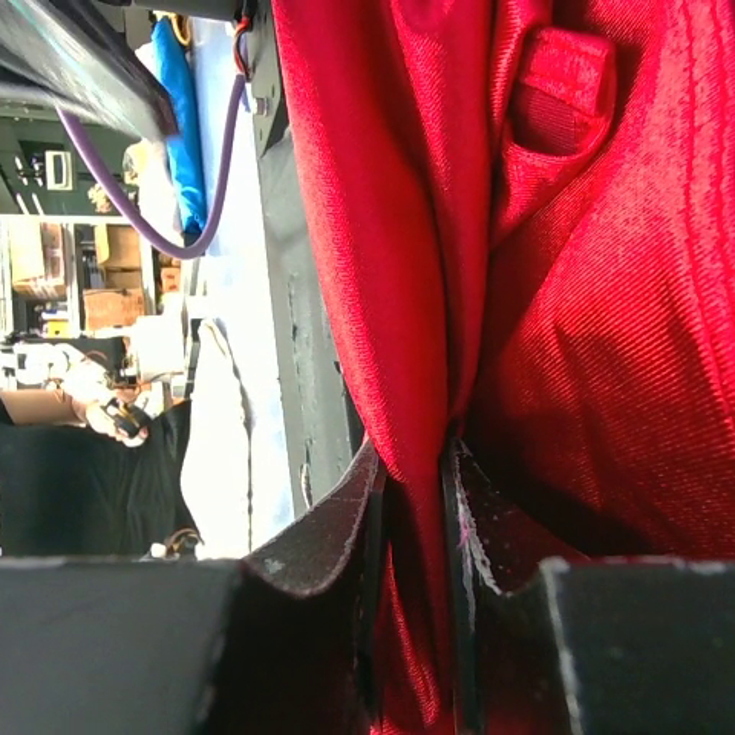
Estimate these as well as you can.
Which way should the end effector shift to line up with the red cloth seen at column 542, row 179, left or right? right
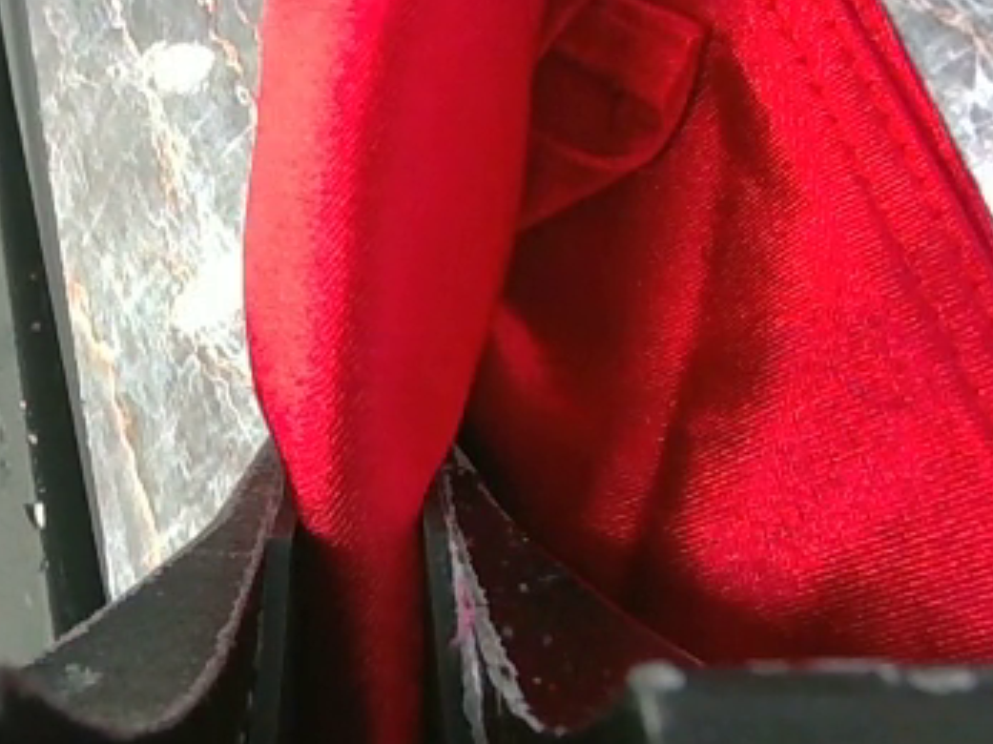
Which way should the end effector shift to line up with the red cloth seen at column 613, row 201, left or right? right
